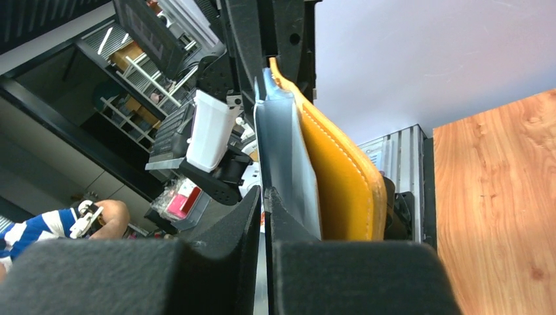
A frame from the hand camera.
the spot at pixel <372, 193> depth estimate:
11.1 cm
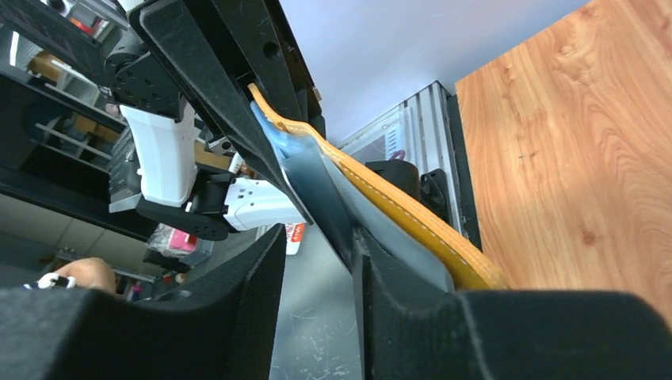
the spot at pixel <228, 332> depth estimate:
7.1 cm
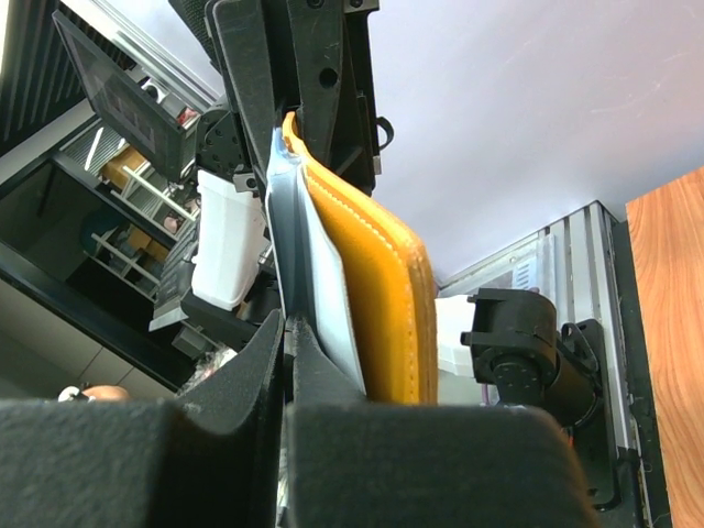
the spot at pixel <514, 392> depth estimate:
42.5 cm
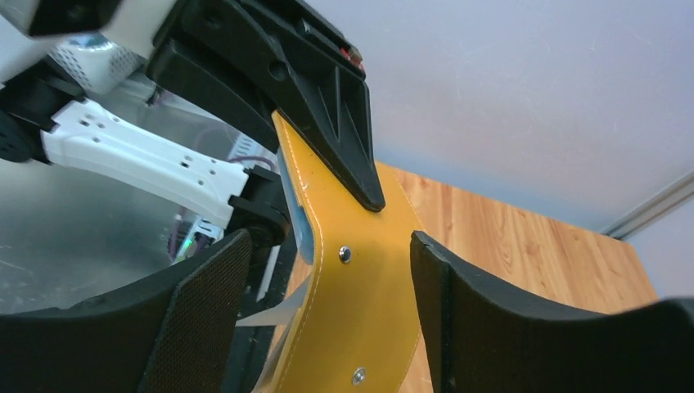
the spot at pixel <466, 367> depth estimate:
8.3 cm
